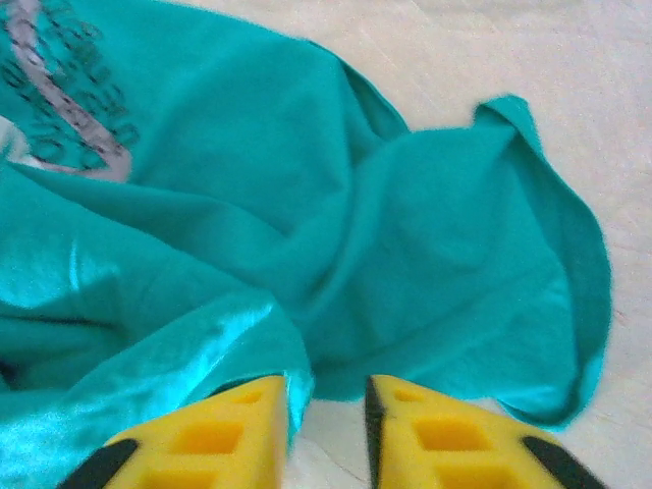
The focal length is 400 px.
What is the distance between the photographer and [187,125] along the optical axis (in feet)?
0.604

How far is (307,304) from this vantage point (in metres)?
0.159

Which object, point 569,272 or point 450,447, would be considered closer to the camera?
point 450,447

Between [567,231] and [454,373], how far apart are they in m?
0.083

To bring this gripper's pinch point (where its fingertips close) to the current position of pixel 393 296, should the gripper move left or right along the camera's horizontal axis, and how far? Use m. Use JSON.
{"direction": "right", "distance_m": 0.030}

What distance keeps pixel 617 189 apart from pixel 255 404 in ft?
0.721

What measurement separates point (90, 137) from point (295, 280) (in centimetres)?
13.1

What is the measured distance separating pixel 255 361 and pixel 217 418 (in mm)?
43

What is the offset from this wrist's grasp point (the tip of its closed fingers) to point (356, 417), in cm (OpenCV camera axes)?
(1.5, 4.6, 9.7)

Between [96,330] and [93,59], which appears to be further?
[93,59]

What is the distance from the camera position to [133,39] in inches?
7.84

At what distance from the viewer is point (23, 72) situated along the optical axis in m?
0.203

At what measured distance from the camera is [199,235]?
16.3 centimetres

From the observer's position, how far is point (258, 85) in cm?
18.5

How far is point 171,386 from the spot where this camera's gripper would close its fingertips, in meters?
0.049

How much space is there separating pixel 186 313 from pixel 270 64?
123mm

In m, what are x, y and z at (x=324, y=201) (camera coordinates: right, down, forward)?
(0.001, -0.019, 0.168)

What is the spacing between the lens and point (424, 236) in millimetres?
173

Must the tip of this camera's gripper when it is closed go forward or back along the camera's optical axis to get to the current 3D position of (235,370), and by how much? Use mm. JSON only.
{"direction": "forward", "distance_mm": 20}

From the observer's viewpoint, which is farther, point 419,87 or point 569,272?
point 419,87

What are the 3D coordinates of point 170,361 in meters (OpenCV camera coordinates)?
(-0.042, 0.032, 0.111)

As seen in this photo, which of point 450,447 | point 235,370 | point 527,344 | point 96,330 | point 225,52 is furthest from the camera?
point 225,52

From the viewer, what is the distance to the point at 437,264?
17.2 cm

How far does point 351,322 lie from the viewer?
0.556 ft

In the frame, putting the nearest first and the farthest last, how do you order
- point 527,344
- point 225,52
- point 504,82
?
1. point 527,344
2. point 225,52
3. point 504,82

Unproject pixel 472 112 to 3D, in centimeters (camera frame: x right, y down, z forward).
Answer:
(8.2, -7.2, 21.6)
